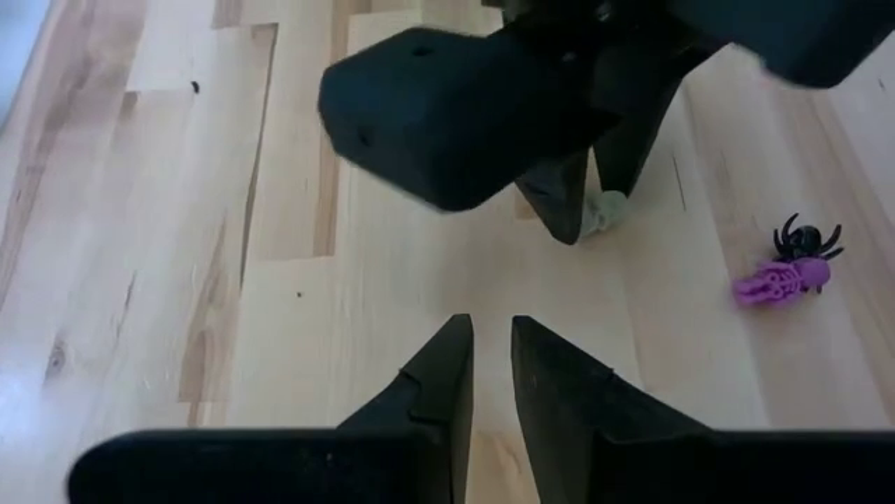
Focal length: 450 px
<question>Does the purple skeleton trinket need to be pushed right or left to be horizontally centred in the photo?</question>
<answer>left</answer>
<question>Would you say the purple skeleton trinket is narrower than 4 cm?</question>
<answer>yes</answer>
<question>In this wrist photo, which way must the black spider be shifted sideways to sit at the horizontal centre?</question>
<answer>left</answer>
